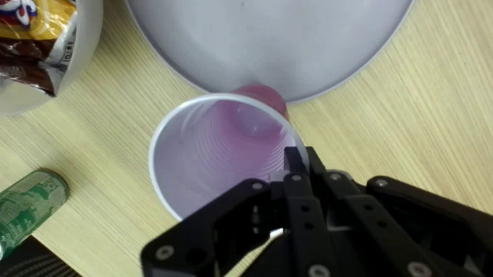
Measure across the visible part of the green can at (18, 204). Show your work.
Physical span ≈ 5.3 cm
Edges: (4, 190), (38, 226)
Apparent span = sqrt((38 - 4)^2 + (226 - 190)^2) = 50 px
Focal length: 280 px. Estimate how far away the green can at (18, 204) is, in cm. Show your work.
Distance = focal length * physical span / apparent span = 280 * 5.3 / 50 = 29.7 cm
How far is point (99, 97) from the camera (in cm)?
31.7
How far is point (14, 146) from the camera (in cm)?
35.3
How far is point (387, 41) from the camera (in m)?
0.258
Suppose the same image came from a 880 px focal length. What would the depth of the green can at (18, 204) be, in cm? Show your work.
Distance = focal length * physical span / apparent span = 880 * 5.3 / 50 = 93.3 cm
